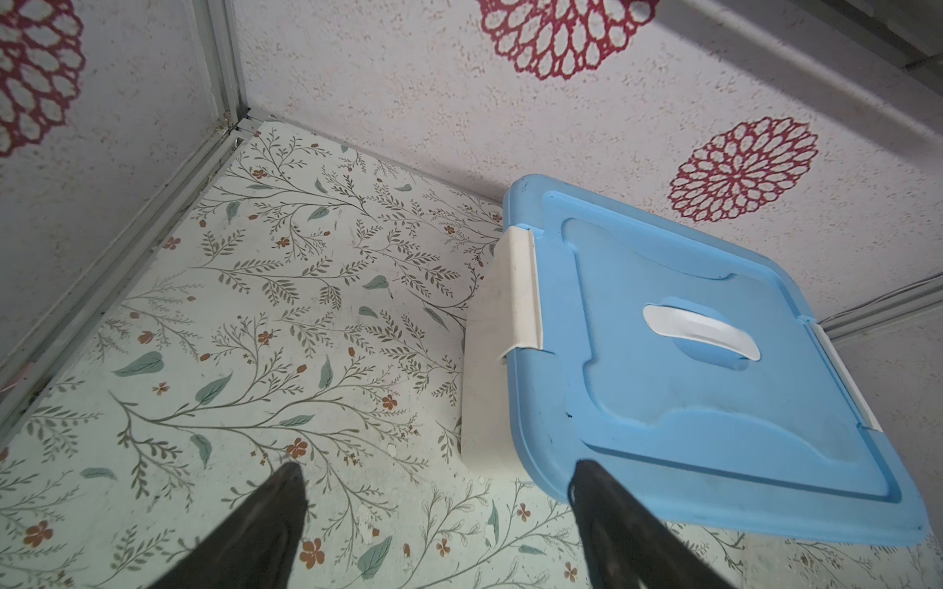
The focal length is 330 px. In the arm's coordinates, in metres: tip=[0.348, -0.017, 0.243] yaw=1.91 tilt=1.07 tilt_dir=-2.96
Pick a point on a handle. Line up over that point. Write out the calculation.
Handle: pixel (673, 322)
Spot straight below the gripper: (360, 511)
Offset right in the image ≈ 0.204 m
Offset up in the image ≈ 0.110 m
Image right, in the arm's axes = (cos(yaw), sin(yaw)) = (cos(1.91), sin(1.91)) = (-0.333, 0.943)
Image up, in the arm's axes = (-sin(yaw), cos(yaw)) = (-0.943, -0.333)
Move = offset right × image right + offset up × image up = 0.204 × (-0.333, 0.943) + 0.110 × (-0.943, -0.333) = (-0.172, 0.156) m
New position = tip + move = (0.348, -0.017) + (-0.172, 0.156) = (0.176, 0.139) m
Distance to move = √((-0.172)² + 0.156²) = 0.232 m
Already lined up (within 0.02 m)? 0.232 ≥ 0.02, so no
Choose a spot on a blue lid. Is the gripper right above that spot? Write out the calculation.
Blue lid: pixel (738, 442)
Spot straight below the gripper: (360, 511)
Offset right in the image ≈ 0.226 m
Offset up in the image ≈ 0.031 m
Image right, in the arm's axes = (cos(yaw), sin(yaw)) = (cos(1.91), sin(1.91)) = (-0.333, 0.943)
Image up, in the arm's axes = (-sin(yaw), cos(yaw)) = (-0.943, -0.333)
Move = offset right × image right + offset up × image up = 0.226 × (-0.333, 0.943) + 0.031 × (-0.943, -0.333) = (-0.104, 0.203) m
New position = tip + move = (0.348, -0.017) + (-0.104, 0.203) = (0.244, 0.186) m
Distance to move = √((-0.104)² + 0.203²) = 0.228 m
Lined up (within 0.02 m)? 0.228 ≥ 0.02, so no
